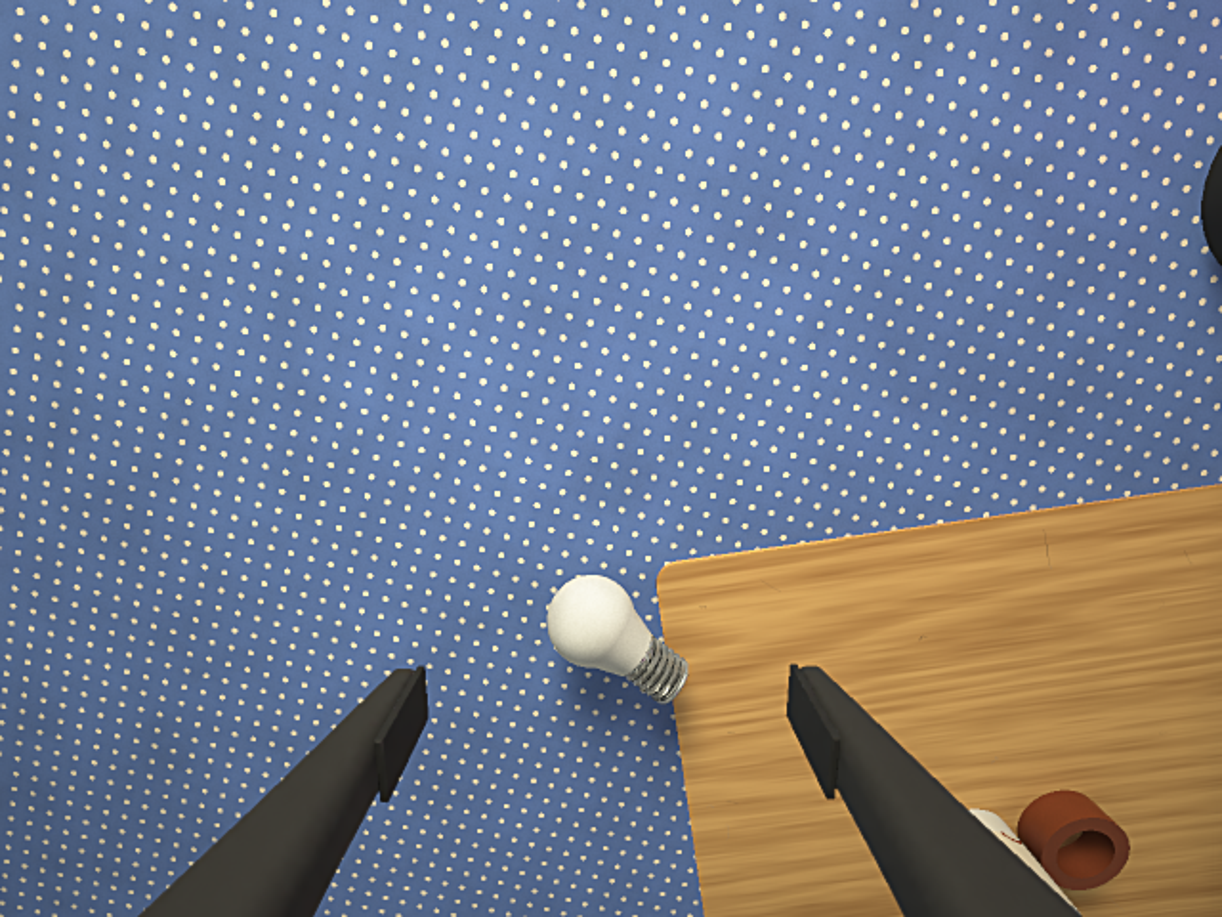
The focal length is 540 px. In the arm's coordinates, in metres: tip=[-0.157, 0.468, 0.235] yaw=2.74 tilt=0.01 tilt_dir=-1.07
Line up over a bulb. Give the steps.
Bulb: at (613, 637)
Where the gripper would land: (610, 515)
Offset right in the image ≈ 0.002 m
Offset up in the image ≈ -0.046 m
Image right, in the arm's axes = (cos(yaw), sin(yaw)) = (cos(2.74), sin(2.74)) = (-0.920, 0.391)
Image up, in the arm's axes = (-sin(yaw), cos(yaw)) = (-0.391, -0.920)
Move = offset right * image right + offset up * image up = 0.002 * (-0.920, 0.391) + (-0.046) * (-0.391, -0.920) = (0.016, 0.043) m
Target = tip + move = (-0.157, 0.468) + (0.016, 0.043) = (-0.141, 0.511) m
Length of the move = sqrt(0.016^2 + 0.043^2) = 0.046 m
Lined up before the move (within 0.02 m)? 0.046 >= 0.02, so no
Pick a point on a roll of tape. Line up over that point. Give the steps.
Roll of tape: at (1081, 854)
Where the gripper would land: (610, 515)
Offset right in the image ≈ 0.274 m
Offset up in the image ≈ -0.204 m
Image right, in the arm's axes = (cos(yaw), sin(yaw)) = (cos(2.74), sin(2.74)) = (-0.920, 0.391)
Image up, in the arm's axes = (-sin(yaw), cos(yaw)) = (-0.391, -0.920)
Move = offset right * image right + offset up * image up = 0.274 * (-0.920, 0.391) + (-0.204) * (-0.391, -0.920) = (-0.172, 0.295) m
Target = tip + move = (-0.157, 0.468) + (-0.172, 0.295) = (-0.329, 0.763) m
Length of the move = sqrt((-0.172)^2 + 0.295^2) = 0.341 m
Lined up before the move (within 0.02 m)? 0.341 >= 0.02, so no
